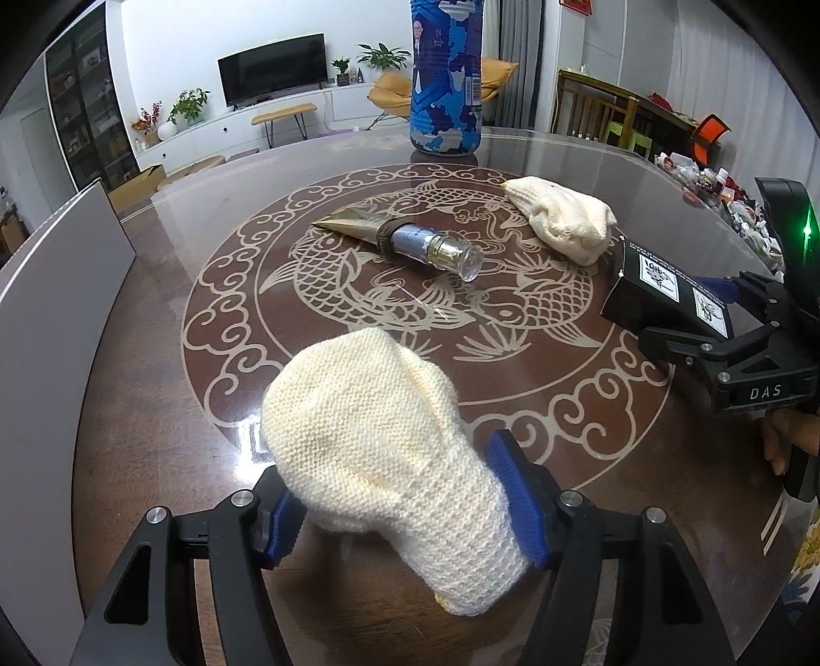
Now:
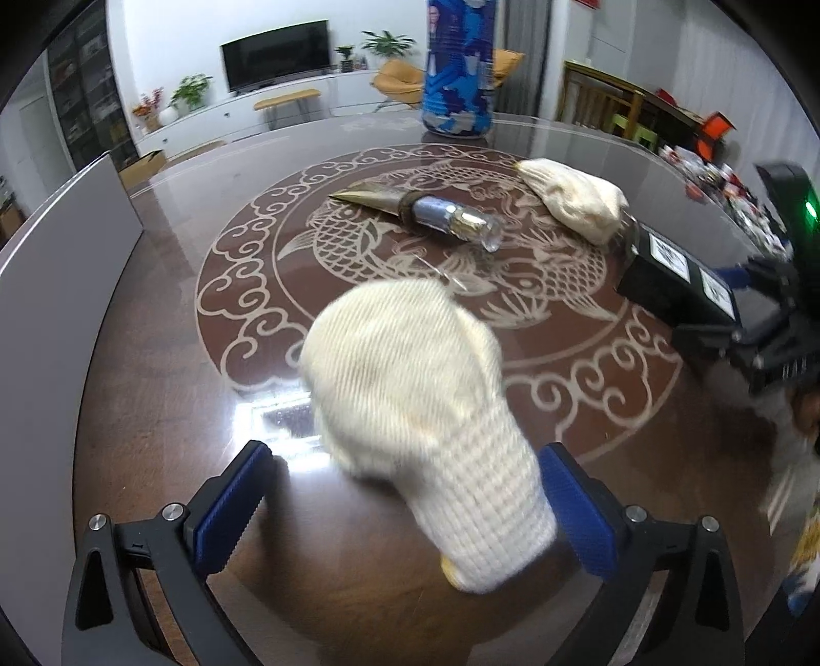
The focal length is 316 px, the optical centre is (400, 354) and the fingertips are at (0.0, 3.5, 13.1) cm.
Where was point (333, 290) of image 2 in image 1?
[311, 326]
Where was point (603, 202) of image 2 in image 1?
[590, 221]
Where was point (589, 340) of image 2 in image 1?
[570, 371]
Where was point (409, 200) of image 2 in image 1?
[388, 230]
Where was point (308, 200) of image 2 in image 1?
[292, 228]
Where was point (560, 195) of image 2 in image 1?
[545, 217]
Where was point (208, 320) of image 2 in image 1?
[193, 355]
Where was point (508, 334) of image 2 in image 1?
[484, 368]
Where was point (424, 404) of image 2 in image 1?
[379, 463]
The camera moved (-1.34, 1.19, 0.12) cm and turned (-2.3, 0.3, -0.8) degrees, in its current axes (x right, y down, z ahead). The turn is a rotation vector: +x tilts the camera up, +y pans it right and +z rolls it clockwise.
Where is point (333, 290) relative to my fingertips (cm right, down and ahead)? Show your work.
Same point in image 1: (311, 326)
Lens distortion: small
Without the rotation = (311, 326) rotated by (2.3, -0.3, 0.8) degrees = (309, 312)
Parallax in x = 309 - 333 = -24 px
Pixels from centre = 309 - 400 = -91 px
Depth = (focal length · move right - pixels from centre · move ahead) / parallax = (316 · (-1.34) - (-91) · 0.12) / (-24) = (-423.44 - (-10.92)) / (-24) = -412.52 / (-24) = 17.2 cm
Right of the camera ≈ -3.8 cm
Down from the camera ≈ -3.6 cm
Offset = (right, down, depth) - fingertips = (-3.8, -3.6, 17.2) - (0.0, 3.5, 13.1) = (-3.8, -7.1, 4.1) cm
Between the fingers? no
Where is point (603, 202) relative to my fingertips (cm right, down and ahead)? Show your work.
Same point in image 1: (590, 221)
Lens distortion: too large to triangulate
Depth by eye ≈ 17.2 cm
Right of the camera ≈ 14.5 cm
Down from the camera ≈ -10.9 cm
Offset = (right, down, depth) - fingertips = (14.5, -10.9, 17.2) - (0.0, 3.5, 13.1) = (14.5, -14.4, 4.1) cm
Between the fingers? no
